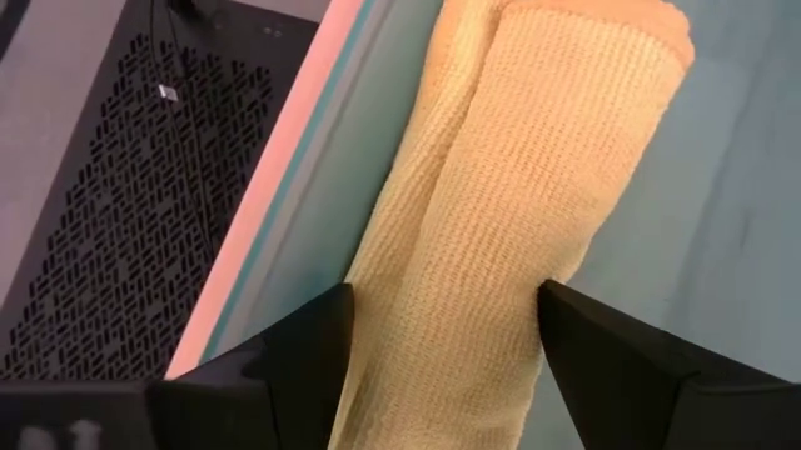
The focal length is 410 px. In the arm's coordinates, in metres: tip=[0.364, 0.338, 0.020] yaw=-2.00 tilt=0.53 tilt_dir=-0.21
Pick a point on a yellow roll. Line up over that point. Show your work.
Yellow roll: pixel (502, 250)
Spot straight below the gripper: (441, 300)
Error right in the image: about 0.016 m
Error up in the image: about 0.012 m
Image right, in the arm's axes = (cos(yaw), sin(yaw)) = (cos(-2.00), sin(-2.00)) = (-0.416, -0.909)
Image up, in the arm's axes = (-sin(yaw), cos(yaw)) = (0.909, -0.416)
Move = error right * image right + error up * image up = 0.016 * (-0.416, -0.909) + 0.012 * (0.909, -0.416) = (0.004, -0.020) m
Goal = tip + move = (0.364, 0.338) + (0.004, -0.020) = (0.368, 0.318) m
Length of the move = sqrt(0.004^2 + (-0.020)^2) = 0.02040 m
Lined up before the move (within 0.02 m)? 0.02040 >= 0.02, so no
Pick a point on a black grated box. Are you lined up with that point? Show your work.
Black grated box: pixel (125, 199)
Spot straight below the gripper: (441, 300)
Error right in the image: about -0.314 m
Error up in the image: about 0.097 m
Image right, in the arm's axes = (cos(yaw), sin(yaw)) = (cos(-2.00), sin(-2.00)) = (-0.416, -0.909)
Image up, in the arm's axes = (-sin(yaw), cos(yaw)) = (0.909, -0.416)
Move = error right * image right + error up * image up = -0.314 * (-0.416, -0.909) + 0.097 * (0.909, -0.416) = (0.219, 0.245) m
Goal = tip + move = (0.364, 0.338) + (0.219, 0.245) = (0.583, 0.583) m
Length of the move = sqrt(0.219^2 + 0.245^2) = 0.329 m
Lined up (within 0.02 m)? 0.329 >= 0.02, so no
